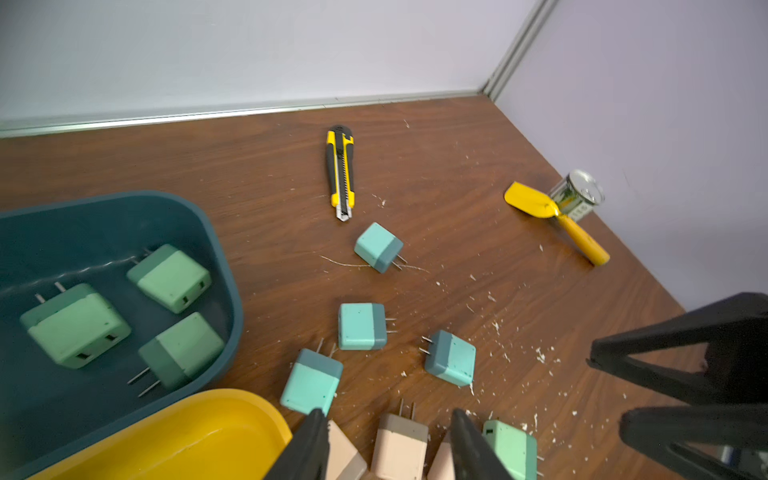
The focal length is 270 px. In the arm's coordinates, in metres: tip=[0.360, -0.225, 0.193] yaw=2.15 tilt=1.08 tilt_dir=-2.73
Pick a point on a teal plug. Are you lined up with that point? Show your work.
Teal plug: at (449, 364)
Where the gripper would land if lowered straight down: (326, 436)
Offset right in the picture ≈ 0.114 m
Offset up in the picture ≈ 0.057 m
Picture right, in the arm's axes = (cos(yaw), sin(yaw)) = (cos(2.15), sin(2.15)) = (-0.547, 0.837)
Picture up, in the arm's axes = (-sin(yaw), cos(yaw)) = (-0.837, -0.547)
Move = offset right × picture right + offset up × picture up = 0.114 × (-0.547, 0.837) + 0.057 × (-0.837, -0.547) = (-0.110, 0.064) m
Target = tip + move = (0.360, -0.225) + (-0.110, 0.064) = (0.250, -0.161) m
Length of the move = √((-0.110)² + 0.064²) = 0.127 m
Lined up (within 0.02 m)? 0.127 ≥ 0.02, so no
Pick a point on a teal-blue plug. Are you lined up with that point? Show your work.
Teal-blue plug: at (377, 247)
Where the gripper would land if lowered straight down: (326, 436)
Offset right in the picture ≈ 0.036 m
Offset up in the picture ≈ 0.176 m
Picture right, in the arm's axes = (cos(yaw), sin(yaw)) = (cos(2.15), sin(2.15)) = (-0.547, 0.837)
Picture up, in the arm's axes = (-sin(yaw), cos(yaw)) = (-0.837, -0.547)
Move = offset right × picture right + offset up × picture up = 0.036 × (-0.547, 0.837) + 0.176 × (-0.837, -0.547) = (-0.167, -0.066) m
Target = tip + move = (0.360, -0.225) + (-0.167, -0.066) = (0.193, -0.291) m
Length of the move = √((-0.167)² + (-0.066)²) = 0.180 m
Lined up (within 0.02 m)? 0.180 ≥ 0.02, so no
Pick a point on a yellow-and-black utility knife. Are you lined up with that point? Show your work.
Yellow-and-black utility knife: at (340, 145)
Where the gripper would land if lowered straight down: (326, 436)
Offset right in the picture ≈ -0.021 m, after correcting for the viewing angle (in raw pixels, the point is right of the landing spot)
Offset up in the picture ≈ 0.335 m
Picture right, in the arm's axes = (cos(yaw), sin(yaw)) = (cos(2.15), sin(2.15)) = (-0.547, 0.837)
Picture up, in the arm's axes = (-sin(yaw), cos(yaw)) = (-0.837, -0.547)
Move = offset right × picture right + offset up × picture up = -0.021 × (-0.547, 0.837) + 0.335 × (-0.837, -0.547) = (-0.269, -0.201) m
Target = tip + move = (0.360, -0.225) + (-0.269, -0.201) = (0.091, -0.426) m
Length of the move = √((-0.269)² + (-0.201)²) = 0.336 m
Lined up (within 0.02 m)? 0.336 ≥ 0.02, so no
